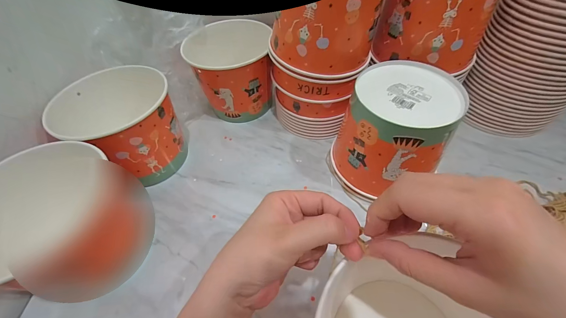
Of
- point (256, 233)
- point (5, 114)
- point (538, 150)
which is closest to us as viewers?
point (256, 233)

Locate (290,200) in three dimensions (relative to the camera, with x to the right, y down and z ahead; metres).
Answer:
(0.006, 0.037, 0.218)

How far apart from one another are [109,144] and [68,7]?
244 millimetres

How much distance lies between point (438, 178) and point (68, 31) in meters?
0.530

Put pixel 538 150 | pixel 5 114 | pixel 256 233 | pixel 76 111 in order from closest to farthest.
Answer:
pixel 256 233, pixel 5 114, pixel 76 111, pixel 538 150

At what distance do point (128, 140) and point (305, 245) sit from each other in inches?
11.15

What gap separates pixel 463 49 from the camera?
0.353m

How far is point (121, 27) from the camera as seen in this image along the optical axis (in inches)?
18.00

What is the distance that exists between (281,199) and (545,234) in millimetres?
161

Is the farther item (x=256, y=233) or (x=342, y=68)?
(x=342, y=68)

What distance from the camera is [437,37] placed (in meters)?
0.337

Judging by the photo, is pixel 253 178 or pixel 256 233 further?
pixel 253 178

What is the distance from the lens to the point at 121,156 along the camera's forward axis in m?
0.342

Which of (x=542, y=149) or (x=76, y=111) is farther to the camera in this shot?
(x=542, y=149)

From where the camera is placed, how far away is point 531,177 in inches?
15.06

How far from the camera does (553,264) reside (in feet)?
0.387

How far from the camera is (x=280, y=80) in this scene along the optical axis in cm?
40.7

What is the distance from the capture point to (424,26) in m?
0.335

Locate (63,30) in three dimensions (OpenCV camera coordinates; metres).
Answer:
(-0.335, -0.196, 0.379)

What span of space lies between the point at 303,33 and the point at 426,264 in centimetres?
29.3

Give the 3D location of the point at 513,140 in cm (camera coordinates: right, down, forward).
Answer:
(39.3, -3.2, 42.4)

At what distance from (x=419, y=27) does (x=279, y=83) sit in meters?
0.211

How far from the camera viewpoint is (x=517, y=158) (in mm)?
407
